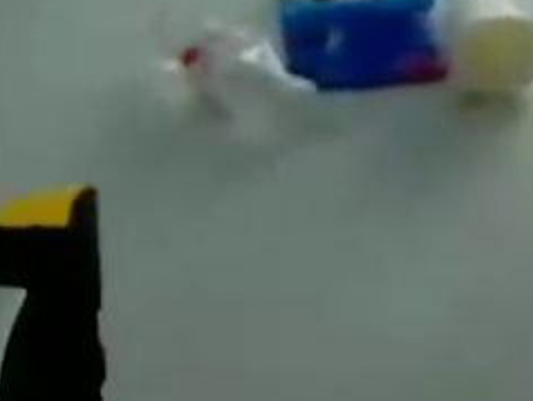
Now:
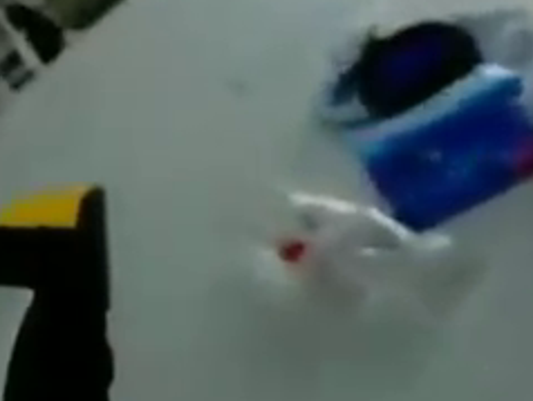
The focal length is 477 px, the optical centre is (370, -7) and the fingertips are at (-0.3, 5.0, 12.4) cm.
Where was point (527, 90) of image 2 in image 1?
[437, 10]
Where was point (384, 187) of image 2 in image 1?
[288, 45]
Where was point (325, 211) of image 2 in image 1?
[226, 34]
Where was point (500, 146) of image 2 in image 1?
[394, 46]
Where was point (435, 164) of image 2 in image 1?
[334, 41]
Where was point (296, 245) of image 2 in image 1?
[192, 52]
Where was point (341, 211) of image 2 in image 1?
[238, 36]
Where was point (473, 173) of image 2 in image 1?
[364, 60]
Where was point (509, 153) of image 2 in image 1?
[400, 55]
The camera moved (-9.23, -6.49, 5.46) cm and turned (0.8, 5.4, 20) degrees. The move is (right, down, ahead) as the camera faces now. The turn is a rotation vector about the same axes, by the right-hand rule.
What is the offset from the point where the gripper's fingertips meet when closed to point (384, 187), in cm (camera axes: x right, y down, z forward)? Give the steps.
Match in image 1: (288, 45)
Lens distortion: noticeable, but triangulation still works here
Without the rotation = (288, 45) rotated by (-0.8, -5.4, -20) degrees = (266, 86)
Disparity in x = 266 - 384 = -118 px
Pixels from centre = 266 - 370 = -104 px
Depth = (focal length * move right - pixels from centre * move ahead) / disparity = (477 * (-9.23) - (-104) * 5.46) / (-118) = (-4402.71 - (-567.84)) / (-118) = -3834.87 / (-118) = 32.5 cm
Right of the camera: about 1.0 cm
Down from the camera: about 14.0 cm
From the fingertips = (right, down, depth) - fingertips = (1.0, 14.0, 32.5) - (-0.3, 5.0, 12.4) = (1.3, 9.0, 20.1) cm
Is that point where the fingertips would close? no
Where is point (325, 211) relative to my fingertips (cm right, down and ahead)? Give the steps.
Match in image 1: (226, 34)
Lens distortion: noticeable, but triangulation still works here
Without the rotation = (226, 34) rotated by (-0.8, -5.4, -20) degrees = (201, 98)
Disparity in x = 201 - 325 = -124 px
Pixels from centre = 201 - 370 = -169 px
Depth = (focal length * move right - pixels from centre * move ahead) / disparity = (477 * (-9.23) - (-169) * 5.46) / (-124) = (-4402.71 - (-922.74)) / (-124) = -3479.97 / (-124) = 28.1 cm
Right of the camera: about -2.9 cm
Down from the camera: about 13.9 cm
From the fingertips = (right, down, depth) - fingertips = (-2.9, 13.9, 28.1) - (-0.3, 5.0, 12.4) = (-2.6, 8.9, 15.7) cm
Is that point where the fingertips would close? no
